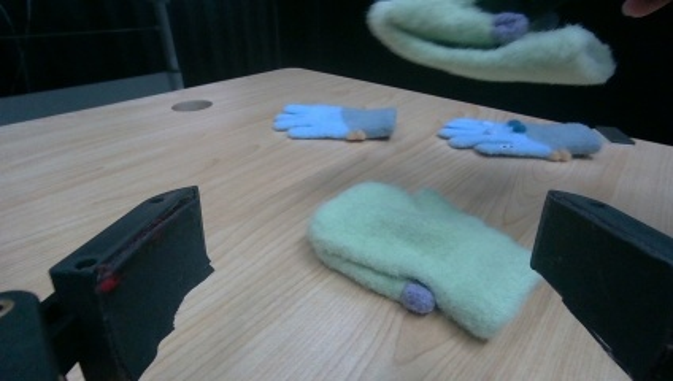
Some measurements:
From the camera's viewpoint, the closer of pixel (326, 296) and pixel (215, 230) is pixel (326, 296).
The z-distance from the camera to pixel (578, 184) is 0.269 metres.
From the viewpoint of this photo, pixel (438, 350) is 0.146 metres away.
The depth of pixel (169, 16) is 1.424 metres.
